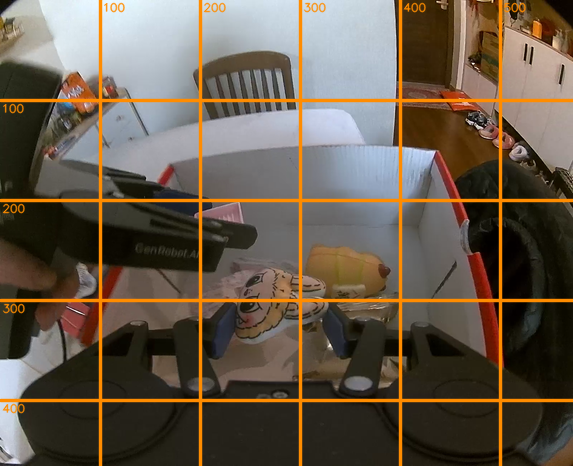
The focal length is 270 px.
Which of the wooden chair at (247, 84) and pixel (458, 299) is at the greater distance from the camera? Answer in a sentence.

In this photo, of the wooden chair at (247, 84) and pixel (458, 299), the more distant one is the wooden chair at (247, 84).

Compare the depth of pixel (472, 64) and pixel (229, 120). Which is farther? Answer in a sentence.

As for pixel (472, 64) and pixel (229, 120), the farther away is pixel (472, 64).

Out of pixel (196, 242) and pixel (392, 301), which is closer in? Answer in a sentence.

Between pixel (196, 242) and pixel (392, 301), the one that comes first in depth is pixel (196, 242).

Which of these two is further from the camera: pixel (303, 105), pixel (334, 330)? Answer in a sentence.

Between pixel (303, 105) and pixel (334, 330), the object deeper in the scene is pixel (303, 105).

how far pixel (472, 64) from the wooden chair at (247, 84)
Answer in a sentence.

Taking depth into account, pixel (472, 64) and the wooden chair at (247, 84) are 230.1 centimetres apart.

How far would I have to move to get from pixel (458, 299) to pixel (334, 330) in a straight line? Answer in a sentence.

Measured point to point, pixel (458, 299) and pixel (334, 330) are 11.9 centimetres apart.

